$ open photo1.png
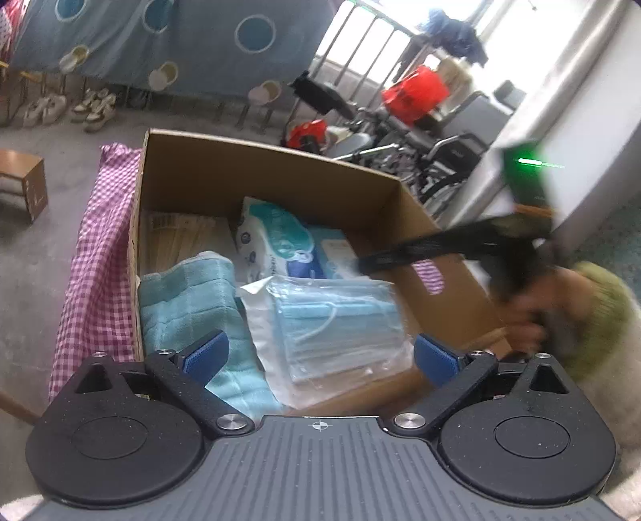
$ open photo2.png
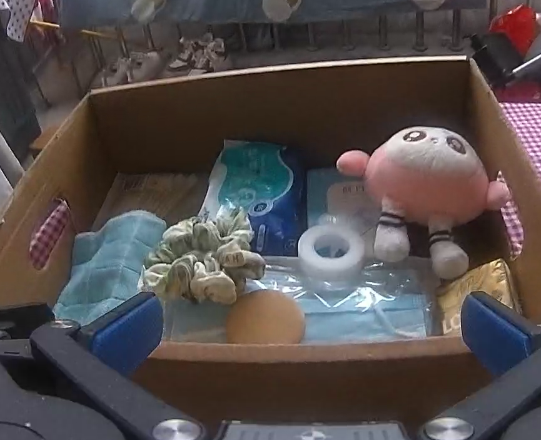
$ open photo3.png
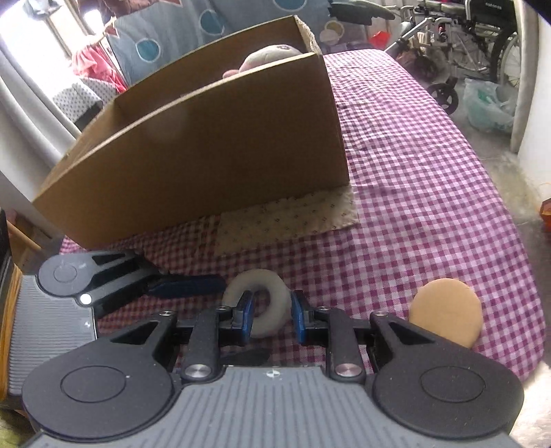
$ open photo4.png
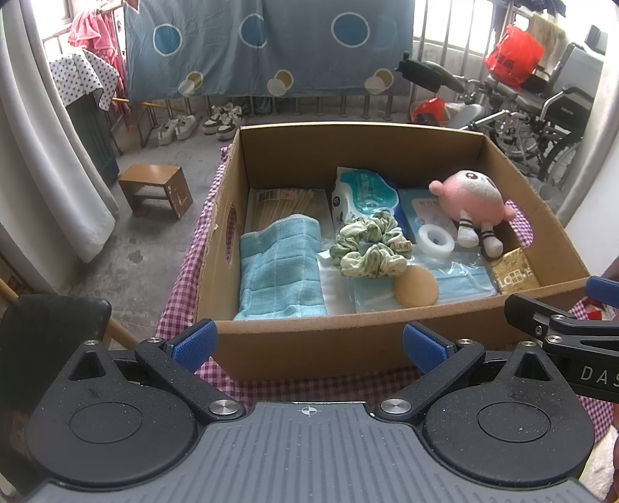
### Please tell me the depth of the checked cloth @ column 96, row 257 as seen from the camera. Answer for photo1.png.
Approximately 8.4 inches

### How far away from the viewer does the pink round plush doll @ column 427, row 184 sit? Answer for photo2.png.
Approximately 12.3 inches

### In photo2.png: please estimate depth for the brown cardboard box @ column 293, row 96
Approximately 15.7 inches

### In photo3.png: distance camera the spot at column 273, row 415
Approximately 1.7 inches

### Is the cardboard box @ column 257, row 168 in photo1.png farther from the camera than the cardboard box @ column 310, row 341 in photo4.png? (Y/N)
Y

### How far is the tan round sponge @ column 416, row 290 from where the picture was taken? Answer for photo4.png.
Approximately 10.9 inches

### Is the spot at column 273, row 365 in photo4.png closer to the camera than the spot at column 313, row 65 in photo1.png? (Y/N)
Y

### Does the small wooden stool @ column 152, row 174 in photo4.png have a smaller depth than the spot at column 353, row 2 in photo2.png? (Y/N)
Y

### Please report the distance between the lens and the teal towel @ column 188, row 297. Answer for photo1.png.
Approximately 9.1 inches

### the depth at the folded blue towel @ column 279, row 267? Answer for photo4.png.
Approximately 11.3 inches

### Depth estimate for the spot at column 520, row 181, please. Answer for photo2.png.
Approximately 10.5 inches

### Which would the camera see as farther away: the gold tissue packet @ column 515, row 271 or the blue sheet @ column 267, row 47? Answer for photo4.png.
The blue sheet

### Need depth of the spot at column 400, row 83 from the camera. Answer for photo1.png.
Approximately 47.6 inches

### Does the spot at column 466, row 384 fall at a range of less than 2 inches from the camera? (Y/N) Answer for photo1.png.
N

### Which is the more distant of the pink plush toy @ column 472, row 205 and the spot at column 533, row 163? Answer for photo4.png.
The spot at column 533, row 163

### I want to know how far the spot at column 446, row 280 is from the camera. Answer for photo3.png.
Approximately 5.3 inches

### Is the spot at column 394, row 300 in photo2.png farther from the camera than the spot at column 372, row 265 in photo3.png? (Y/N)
Y

